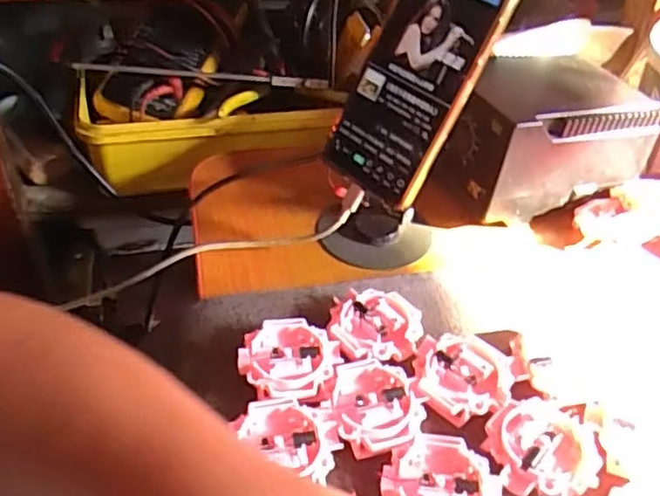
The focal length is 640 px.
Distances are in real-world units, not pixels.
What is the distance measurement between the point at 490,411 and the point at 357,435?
0.072 m

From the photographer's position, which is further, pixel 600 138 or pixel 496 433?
pixel 600 138

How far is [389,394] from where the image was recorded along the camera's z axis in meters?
0.338

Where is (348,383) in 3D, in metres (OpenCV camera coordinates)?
(0.010, 0.073, 0.343)

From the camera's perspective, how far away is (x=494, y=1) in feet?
1.184

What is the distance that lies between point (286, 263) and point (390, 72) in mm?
144

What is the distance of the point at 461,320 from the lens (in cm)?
40.0

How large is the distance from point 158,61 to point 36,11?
0.180m

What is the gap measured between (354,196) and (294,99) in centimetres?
22.2

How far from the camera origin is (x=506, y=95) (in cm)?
50.4

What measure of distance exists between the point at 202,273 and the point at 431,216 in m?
0.175

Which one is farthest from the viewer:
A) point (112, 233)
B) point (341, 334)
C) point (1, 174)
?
point (112, 233)

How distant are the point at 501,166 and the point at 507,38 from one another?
0.154 m

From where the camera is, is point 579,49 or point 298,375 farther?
point 579,49

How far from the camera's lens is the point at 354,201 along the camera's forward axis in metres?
0.422

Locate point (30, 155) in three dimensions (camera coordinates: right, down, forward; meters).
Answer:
(-0.267, -0.083, 0.572)

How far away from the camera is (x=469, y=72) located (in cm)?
37.0

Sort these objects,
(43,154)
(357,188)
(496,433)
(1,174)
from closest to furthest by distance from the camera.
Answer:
(496,433) → (357,188) → (1,174) → (43,154)

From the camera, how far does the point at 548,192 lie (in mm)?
472

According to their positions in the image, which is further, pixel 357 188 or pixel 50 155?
pixel 50 155

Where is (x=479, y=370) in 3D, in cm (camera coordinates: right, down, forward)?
(8.2, 6.7, 35.2)

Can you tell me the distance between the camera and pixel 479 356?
359mm

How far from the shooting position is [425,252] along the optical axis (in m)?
0.452
